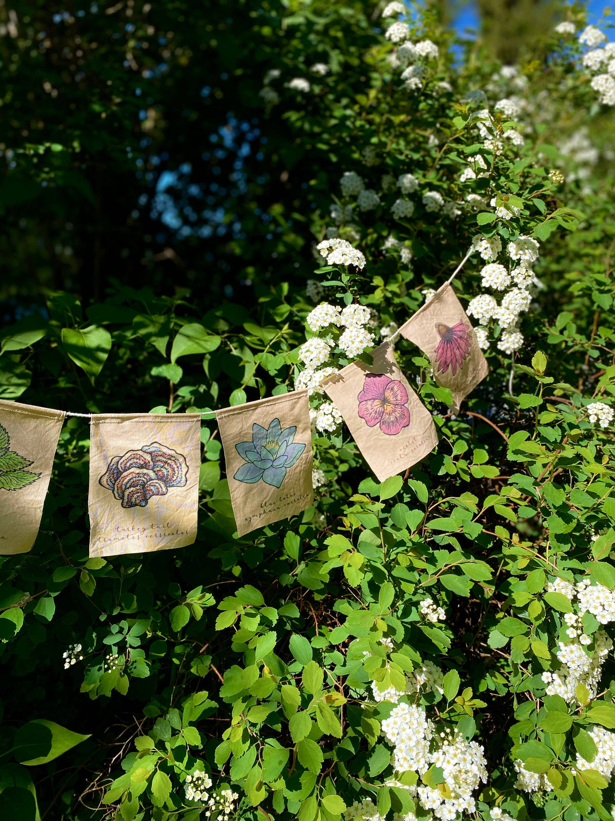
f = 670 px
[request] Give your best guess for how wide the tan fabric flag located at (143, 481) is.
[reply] 11.7 centimeters
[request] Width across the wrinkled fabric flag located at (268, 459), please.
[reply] 9.8 centimeters
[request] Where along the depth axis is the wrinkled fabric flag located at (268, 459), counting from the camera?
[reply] 74.8 centimeters
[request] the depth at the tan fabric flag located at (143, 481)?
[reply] 71.6 centimeters
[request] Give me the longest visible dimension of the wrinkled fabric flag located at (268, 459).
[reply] 14.5 centimeters
